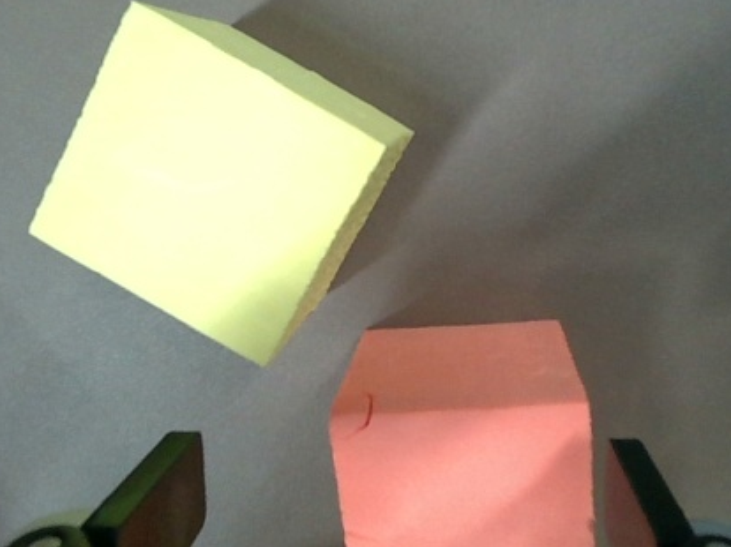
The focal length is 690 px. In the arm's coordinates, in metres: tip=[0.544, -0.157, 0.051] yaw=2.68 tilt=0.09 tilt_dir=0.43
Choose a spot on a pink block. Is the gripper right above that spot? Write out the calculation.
Pink block: at (461, 433)
Where the gripper would land: (406, 469)
Error right in the image ≈ 0.013 m
Error up in the image ≈ 0.009 m
Image right, in the arm's axes = (cos(yaw), sin(yaw)) = (cos(2.68), sin(2.68)) = (-0.895, 0.445)
Image up, in the arm's axes = (-sin(yaw), cos(yaw)) = (-0.445, -0.895)
Move = error right · image right + error up · image up = 0.013 · (-0.895, 0.445) + 0.009 · (-0.445, -0.895) = (-0.016, -0.002) m
New position = tip + move = (0.544, -0.157) + (-0.016, -0.002) = (0.528, -0.159) m
Distance to move = √((-0.016)² + (-0.002)²) = 0.016 m
Lined up (within 0.02 m)? 0.016 < 0.02, so yes
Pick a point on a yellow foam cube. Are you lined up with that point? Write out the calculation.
Yellow foam cube: at (221, 173)
Where the gripper would land: (406, 469)
Error right in the image ≈ -0.039 m
Error up in the image ≈ 0.073 m
Image right, in the arm's axes = (cos(yaw), sin(yaw)) = (cos(2.68), sin(2.68)) = (-0.895, 0.445)
Image up, in the arm's axes = (-sin(yaw), cos(yaw)) = (-0.445, -0.895)
Move = error right · image right + error up · image up = -0.039 · (-0.895, 0.445) + 0.073 · (-0.445, -0.895) = (0.002, -0.083) m
New position = tip + move = (0.544, -0.157) + (0.002, -0.083) = (0.546, -0.240) m
Distance to move = √(0.002² + (-0.083)²) = 0.083 m
Lined up (within 0.02 m)? 0.083 ≥ 0.02, so no
